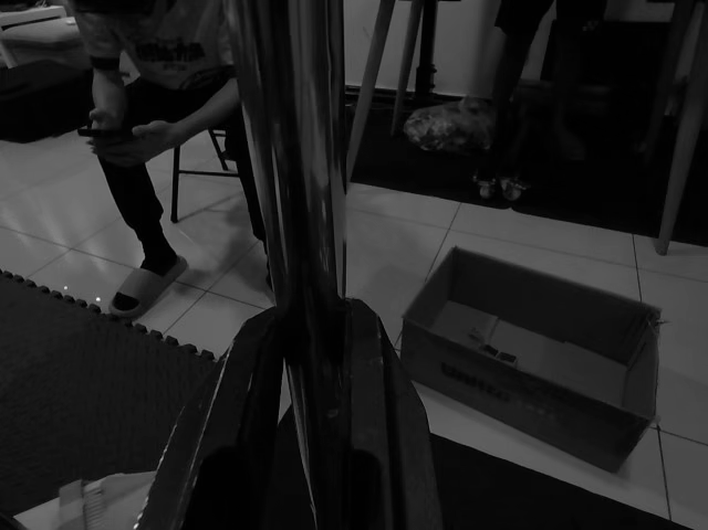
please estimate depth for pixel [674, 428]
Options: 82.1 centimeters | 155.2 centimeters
82.1 centimeters
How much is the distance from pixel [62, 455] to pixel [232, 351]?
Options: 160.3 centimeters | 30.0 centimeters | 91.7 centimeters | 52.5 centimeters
91.7 centimeters
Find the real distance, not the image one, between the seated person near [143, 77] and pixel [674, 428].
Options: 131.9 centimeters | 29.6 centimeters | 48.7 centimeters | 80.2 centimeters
131.9 centimeters
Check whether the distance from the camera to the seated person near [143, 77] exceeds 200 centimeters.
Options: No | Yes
No
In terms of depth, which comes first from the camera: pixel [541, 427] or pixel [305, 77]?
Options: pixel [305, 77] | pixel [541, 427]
pixel [305, 77]
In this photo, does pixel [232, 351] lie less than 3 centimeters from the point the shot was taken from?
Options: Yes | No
No
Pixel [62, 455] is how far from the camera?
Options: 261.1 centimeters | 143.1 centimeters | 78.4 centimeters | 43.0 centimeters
78.4 centimeters
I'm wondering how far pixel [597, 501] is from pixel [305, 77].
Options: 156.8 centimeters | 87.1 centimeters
87.1 centimeters
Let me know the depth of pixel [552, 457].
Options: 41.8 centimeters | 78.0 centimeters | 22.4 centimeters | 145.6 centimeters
78.0 centimeters
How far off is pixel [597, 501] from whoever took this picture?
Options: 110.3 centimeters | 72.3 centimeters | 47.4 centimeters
72.3 centimeters
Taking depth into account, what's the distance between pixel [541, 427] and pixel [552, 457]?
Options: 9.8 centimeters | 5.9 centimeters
5.9 centimeters
